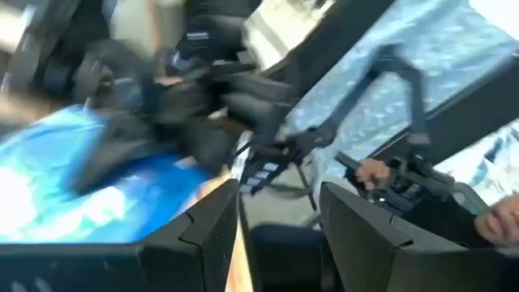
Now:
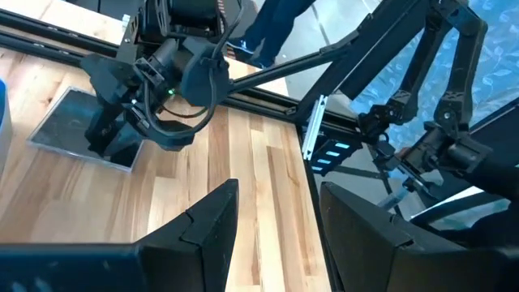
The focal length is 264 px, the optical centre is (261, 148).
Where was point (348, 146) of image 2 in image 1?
[276, 167]
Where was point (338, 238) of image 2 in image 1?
on the gripper
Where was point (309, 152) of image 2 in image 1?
[238, 173]
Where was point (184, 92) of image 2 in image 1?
moved
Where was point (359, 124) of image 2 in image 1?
[286, 146]
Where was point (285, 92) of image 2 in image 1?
hidden
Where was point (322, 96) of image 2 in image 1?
hidden
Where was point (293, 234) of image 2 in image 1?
hidden
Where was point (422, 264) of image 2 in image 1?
on the gripper
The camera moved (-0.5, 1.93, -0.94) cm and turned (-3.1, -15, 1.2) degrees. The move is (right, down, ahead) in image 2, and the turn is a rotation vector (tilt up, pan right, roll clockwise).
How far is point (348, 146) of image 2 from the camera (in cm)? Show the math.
Match in image 1: (276, 167)
Lens distortion: small
Corrected for the turn = (276, 167) rotated by (3.1, 15, -1.2) degrees = (348, 152)
Parallax in y = 152 - 146 = 6 px, too small to triangulate
Estimated depth ≈ 77.6 cm
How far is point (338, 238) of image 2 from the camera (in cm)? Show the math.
Match in image 1: it moves with the camera, so can't triangulate
Estimated depth ≈ 8.8 cm
